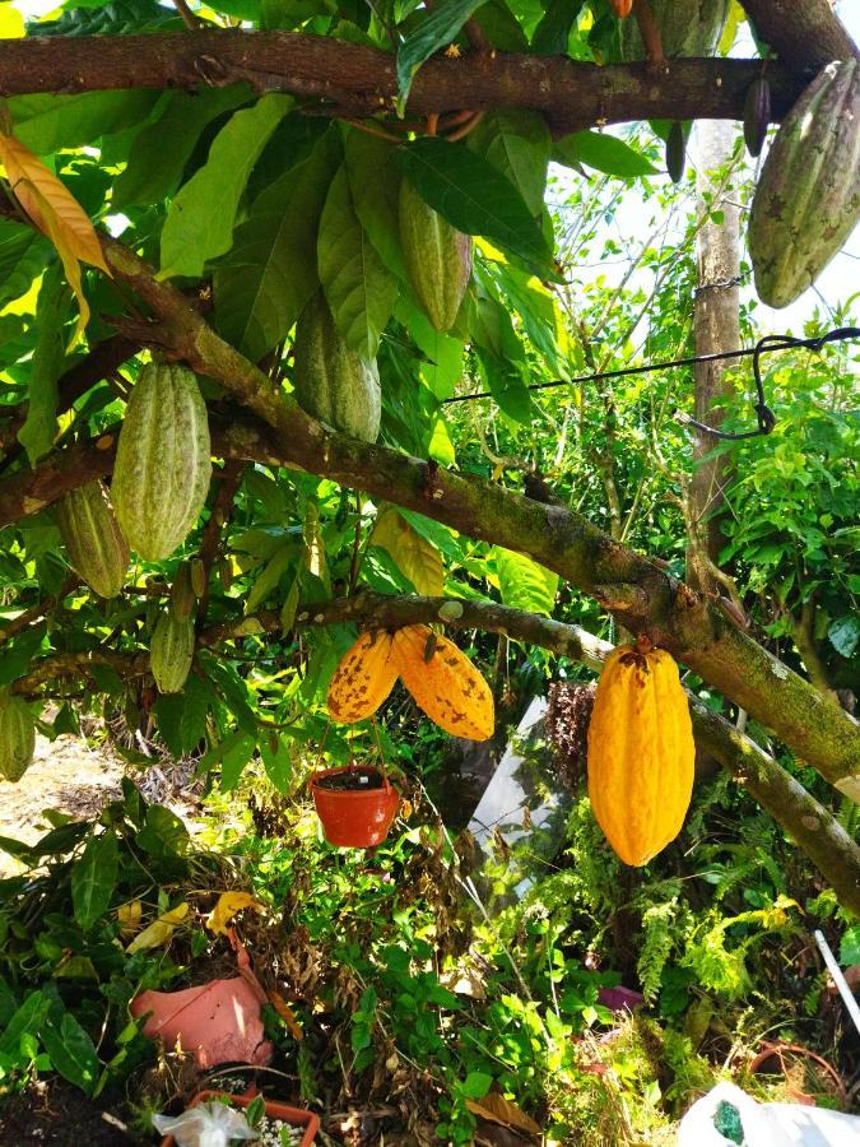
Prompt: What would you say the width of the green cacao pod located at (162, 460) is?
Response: That'd be about 8 cm.

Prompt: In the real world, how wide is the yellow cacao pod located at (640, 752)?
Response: Close to 9 cm.

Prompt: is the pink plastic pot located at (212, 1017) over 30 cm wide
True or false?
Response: false

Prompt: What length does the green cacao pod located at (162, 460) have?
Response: Somewhere around 17 cm.

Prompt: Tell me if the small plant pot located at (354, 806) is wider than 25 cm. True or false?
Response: false

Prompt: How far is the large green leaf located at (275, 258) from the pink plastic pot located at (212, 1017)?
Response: The distance is about 141 cm.

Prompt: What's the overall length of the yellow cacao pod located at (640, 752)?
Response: My estimate is 19 cm.

